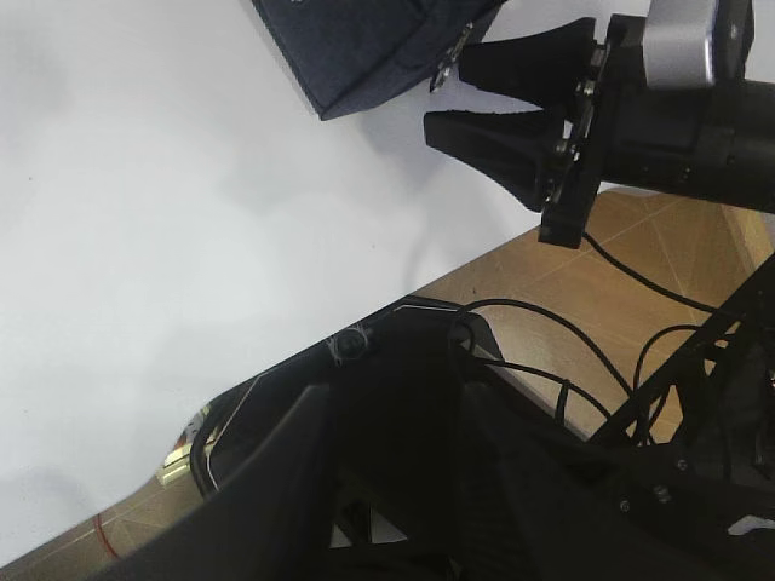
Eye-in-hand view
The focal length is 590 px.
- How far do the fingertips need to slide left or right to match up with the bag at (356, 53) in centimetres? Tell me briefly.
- Roughly 2.0 cm left.
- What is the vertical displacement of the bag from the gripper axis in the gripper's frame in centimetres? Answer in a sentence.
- Offset is 7.0 cm up.
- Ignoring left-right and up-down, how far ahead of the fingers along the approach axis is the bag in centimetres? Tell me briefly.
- About 21.5 cm, forward only.
